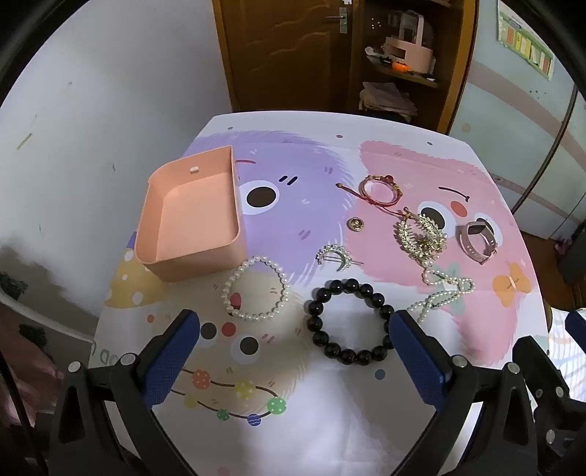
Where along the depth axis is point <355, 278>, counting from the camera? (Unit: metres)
0.233 m.
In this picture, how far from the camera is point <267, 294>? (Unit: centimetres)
22.9 cm.
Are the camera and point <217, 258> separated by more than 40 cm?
Nope.
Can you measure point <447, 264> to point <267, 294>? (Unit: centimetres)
22.3 cm.
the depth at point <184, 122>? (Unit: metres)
0.971 m.
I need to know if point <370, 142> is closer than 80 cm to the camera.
Yep.
